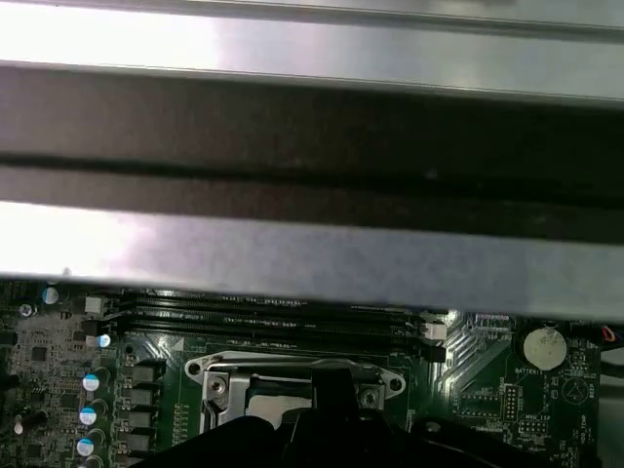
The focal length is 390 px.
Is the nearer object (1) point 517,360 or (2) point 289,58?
(1) point 517,360

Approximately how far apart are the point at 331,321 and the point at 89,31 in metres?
0.205

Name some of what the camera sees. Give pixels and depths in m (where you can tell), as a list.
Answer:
- case wall [293,127]
- cover [220,365]: 0.178 m

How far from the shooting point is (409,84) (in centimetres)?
20.9

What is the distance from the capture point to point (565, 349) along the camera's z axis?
177 mm

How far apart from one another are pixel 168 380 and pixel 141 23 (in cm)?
19.0

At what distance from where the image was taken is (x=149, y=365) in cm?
17.7

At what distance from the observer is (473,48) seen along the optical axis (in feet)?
0.694

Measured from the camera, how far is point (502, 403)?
0.179 metres

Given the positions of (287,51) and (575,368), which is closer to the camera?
(575,368)

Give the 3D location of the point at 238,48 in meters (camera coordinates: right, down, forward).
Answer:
(-0.039, -0.105, 0.212)

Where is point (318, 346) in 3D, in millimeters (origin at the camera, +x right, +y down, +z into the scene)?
(4, 50, 179)

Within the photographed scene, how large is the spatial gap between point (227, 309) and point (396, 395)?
88 millimetres

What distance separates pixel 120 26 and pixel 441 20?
0.582 ft

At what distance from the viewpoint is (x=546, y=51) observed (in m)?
0.212

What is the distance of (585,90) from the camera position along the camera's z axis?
0.210m

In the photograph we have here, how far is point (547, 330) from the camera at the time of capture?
17.5 centimetres
